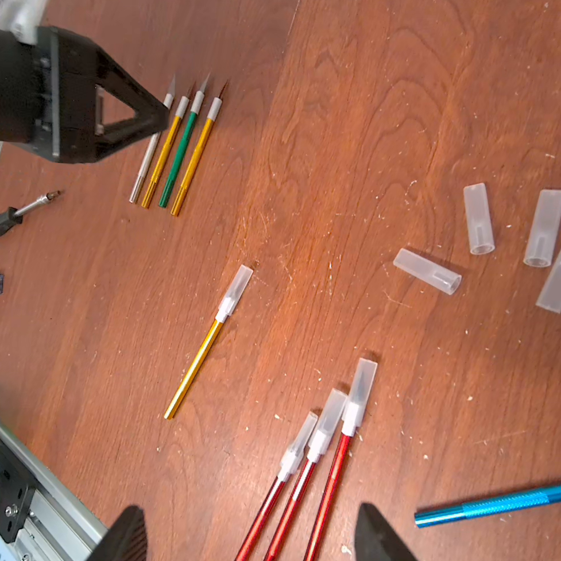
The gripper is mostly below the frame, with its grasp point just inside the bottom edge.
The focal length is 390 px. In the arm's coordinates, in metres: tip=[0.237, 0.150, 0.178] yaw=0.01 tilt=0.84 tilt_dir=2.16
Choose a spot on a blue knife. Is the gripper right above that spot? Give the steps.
Blue knife: at (524, 499)
Where the gripper would land: (253, 529)
Offset right in the picture ≈ 0.063 m
Offset up in the picture ≈ -0.017 m, ignoring height (the point only appears above the landing spot because of the viewpoint)
Picture right, in the arm's axes = (cos(yaw), sin(yaw)) = (cos(0.01), sin(0.01)) = (1.000, 0.010)
Picture up, in the arm's axes = (-sin(yaw), cos(yaw)) = (-0.010, 1.000)
Move = offset right × picture right + offset up × picture up = 0.063 × (1.000, 0.010) + (-0.017) × (-0.010, 1.000) = (0.063, -0.016) m
New position = tip + move = (0.237, 0.150) + (0.063, -0.016) = (0.300, 0.134) m
Length of the move = √(0.063² + (-0.016)²) = 0.065 m
Lined up (within 0.02 m)? 0.065 ≥ 0.02, so no
